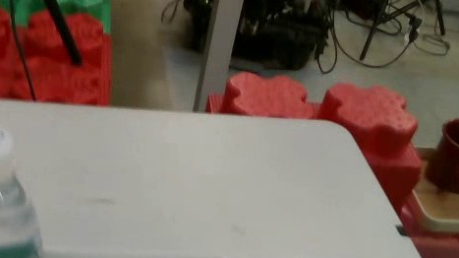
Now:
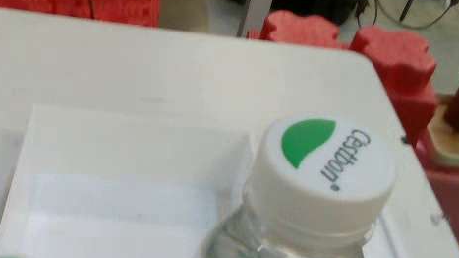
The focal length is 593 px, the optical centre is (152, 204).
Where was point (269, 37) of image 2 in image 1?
[233, 105]
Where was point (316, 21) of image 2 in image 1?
[283, 82]
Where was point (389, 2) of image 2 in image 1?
[348, 41]
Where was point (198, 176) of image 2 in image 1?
out of view
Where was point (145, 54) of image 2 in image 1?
[94, 141]
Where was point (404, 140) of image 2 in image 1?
[401, 230]
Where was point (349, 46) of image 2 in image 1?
[320, 109]
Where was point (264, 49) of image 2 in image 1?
[230, 125]
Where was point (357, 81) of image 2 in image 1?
[338, 157]
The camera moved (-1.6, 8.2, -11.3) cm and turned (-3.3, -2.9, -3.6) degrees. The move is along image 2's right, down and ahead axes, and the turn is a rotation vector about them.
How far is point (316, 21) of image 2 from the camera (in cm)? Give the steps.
Match in image 1: (283, 82)
Lens distortion: small
With the camera's turn undone = (283, 82) rotated by (3.3, 2.9, 3.6) degrees = (326, 54)
Disparity in y = 54 - 21 = 33 px
Pixels from centre = 54 - 204 = -150 px
Depth = (focal length * move down - pixels from centre * move ahead) / disparity = (593 * 8.2 - (-150) * (-11.3)) / 33 = (4862.6 - 1695) / 33 = 3167.6 / 33 = 96.0 cm
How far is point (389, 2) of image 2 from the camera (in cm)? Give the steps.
Match in image 1: (348, 41)
Lens distortion: small
With the camera's turn undone = (348, 41) rotated by (3.3, 2.9, 3.6) degrees = (397, 14)
Disparity in y = 14 - 2 = 12 px
Pixels from centre = 14 - 204 = -190 px
Depth = (focal length * move down - pixels from centre * move ahead) / disparity = (593 * 8.2 - (-190) * (-11.3)) / 12 = (4862.6 - 2147) / 12 = 2715.6 / 12 = 226.3 cm
